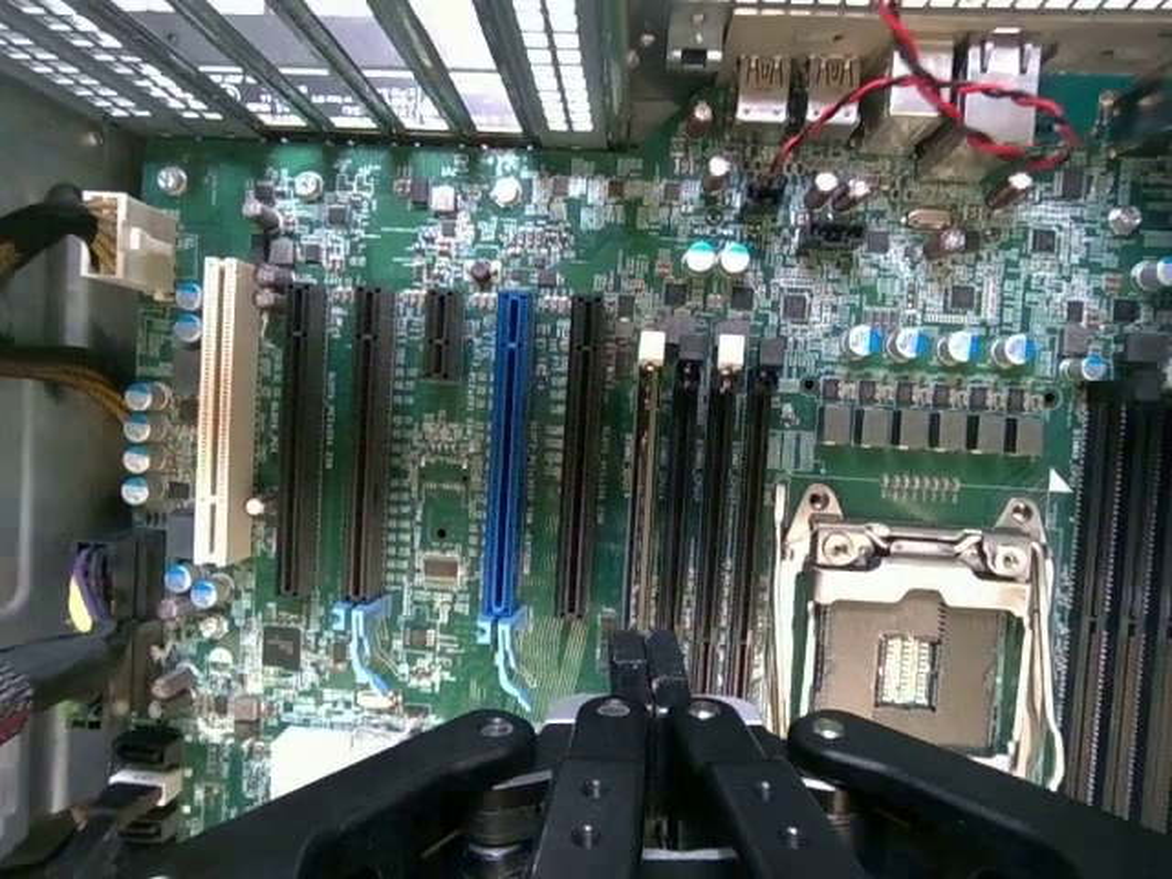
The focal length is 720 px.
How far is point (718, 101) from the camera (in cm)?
19.7
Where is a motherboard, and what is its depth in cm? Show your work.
Location: (499, 411)
Edges: (130, 480), (1082, 427)
Span in pixels = √((1082 - 130)² + (480 - 427)²) = 953 px
Real span ≈ 27.0 cm
Depth = focal length × real span / span in pixels = 720 × 27.0 / 953 = 20.4 cm
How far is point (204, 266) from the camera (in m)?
0.197
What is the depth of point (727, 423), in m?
0.200
